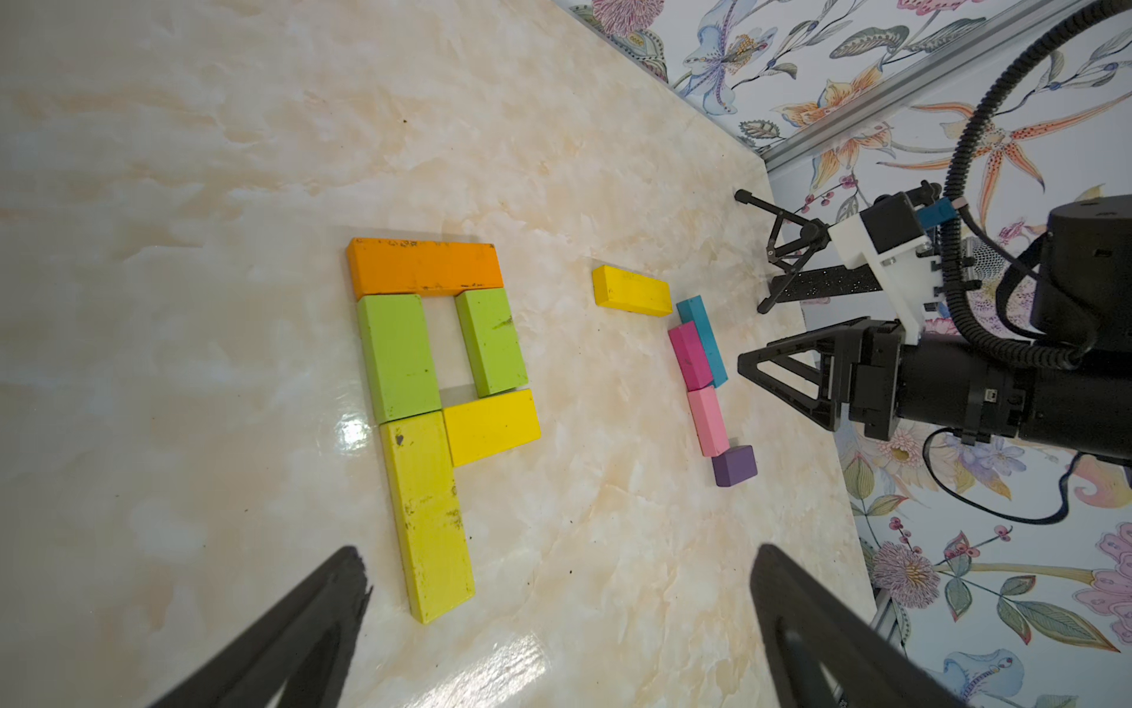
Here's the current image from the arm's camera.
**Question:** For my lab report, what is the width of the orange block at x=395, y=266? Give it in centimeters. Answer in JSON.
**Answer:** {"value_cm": 3.0}

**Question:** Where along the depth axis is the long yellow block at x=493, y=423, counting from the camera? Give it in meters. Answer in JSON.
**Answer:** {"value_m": 0.226}

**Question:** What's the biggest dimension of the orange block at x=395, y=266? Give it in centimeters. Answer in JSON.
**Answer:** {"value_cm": 8.5}

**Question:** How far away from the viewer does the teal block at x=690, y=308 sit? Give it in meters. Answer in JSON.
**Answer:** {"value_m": 0.403}

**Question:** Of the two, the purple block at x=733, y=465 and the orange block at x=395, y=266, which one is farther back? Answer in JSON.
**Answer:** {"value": "purple block"}

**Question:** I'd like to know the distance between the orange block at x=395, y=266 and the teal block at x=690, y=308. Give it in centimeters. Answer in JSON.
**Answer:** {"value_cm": 29.2}

